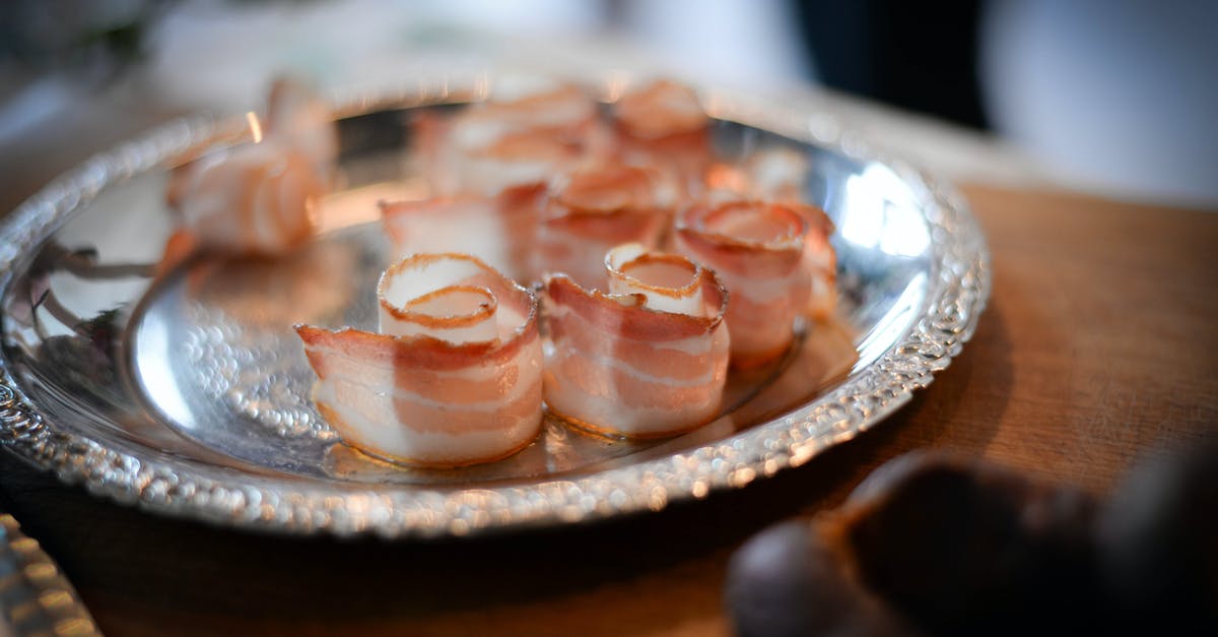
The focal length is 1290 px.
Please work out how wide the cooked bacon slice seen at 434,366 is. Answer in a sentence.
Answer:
The estimated width of the cooked bacon slice seen at 434,366 is 6.0 centimetres.
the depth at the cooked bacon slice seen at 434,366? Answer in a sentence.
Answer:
Measured from the camera, the cooked bacon slice seen at 434,366 is 32.6 centimetres away.
